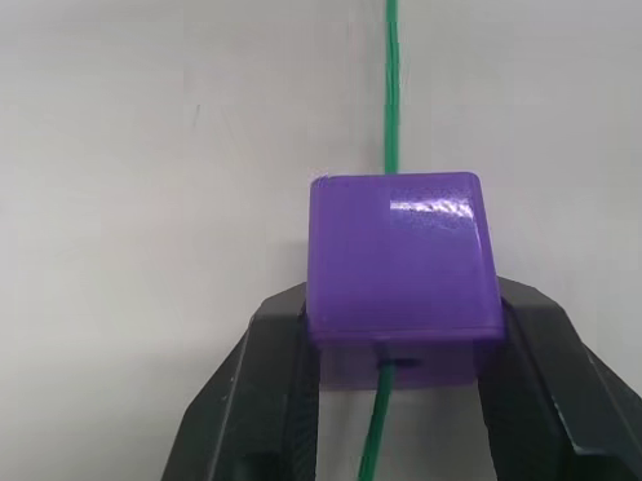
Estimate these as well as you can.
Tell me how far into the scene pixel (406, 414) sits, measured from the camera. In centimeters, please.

The depth is 8.5 centimeters.

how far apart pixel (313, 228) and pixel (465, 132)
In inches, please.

My estimate is 2.0 inches.

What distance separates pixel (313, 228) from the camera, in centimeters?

Pixel (313, 228) sits about 8.3 centimeters away.

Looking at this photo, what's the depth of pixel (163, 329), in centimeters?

About 10.2 centimeters from the camera.

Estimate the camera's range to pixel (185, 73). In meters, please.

The depth is 0.130 meters.

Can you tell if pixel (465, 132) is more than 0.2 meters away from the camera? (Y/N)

N

